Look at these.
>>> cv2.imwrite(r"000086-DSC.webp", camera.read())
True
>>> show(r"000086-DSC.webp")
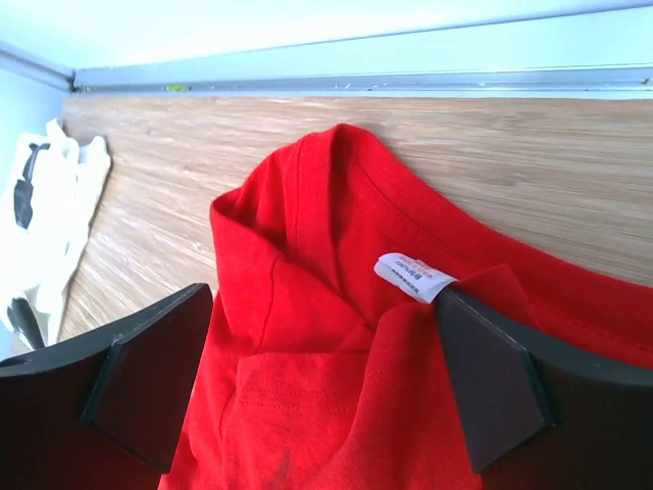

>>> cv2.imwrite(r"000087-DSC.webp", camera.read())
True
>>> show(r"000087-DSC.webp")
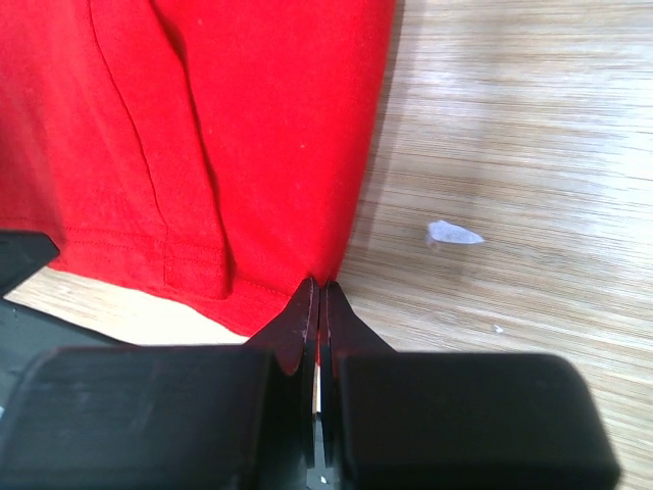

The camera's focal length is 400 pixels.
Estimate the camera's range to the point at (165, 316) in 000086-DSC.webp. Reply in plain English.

I'd say 10.8 cm.

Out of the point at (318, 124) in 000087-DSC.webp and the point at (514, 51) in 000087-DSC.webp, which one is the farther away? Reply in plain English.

It would be the point at (318, 124) in 000087-DSC.webp.

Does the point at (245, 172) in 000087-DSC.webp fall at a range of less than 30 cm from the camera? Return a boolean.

true

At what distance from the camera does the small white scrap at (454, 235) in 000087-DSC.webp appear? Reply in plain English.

I'd estimate 12.6 cm.

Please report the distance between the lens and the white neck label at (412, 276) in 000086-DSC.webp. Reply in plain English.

Maybe 14.2 cm.

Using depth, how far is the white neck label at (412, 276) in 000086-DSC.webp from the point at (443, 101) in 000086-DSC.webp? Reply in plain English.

I get 7.3 cm.

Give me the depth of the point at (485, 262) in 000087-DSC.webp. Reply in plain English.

The point at (485, 262) in 000087-DSC.webp sits about 12.5 cm away.

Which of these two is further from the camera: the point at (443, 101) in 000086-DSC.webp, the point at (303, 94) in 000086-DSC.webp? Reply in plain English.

The farther one is the point at (303, 94) in 000086-DSC.webp.

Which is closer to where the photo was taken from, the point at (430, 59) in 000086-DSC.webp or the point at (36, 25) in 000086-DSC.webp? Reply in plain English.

Closer: the point at (430, 59) in 000086-DSC.webp

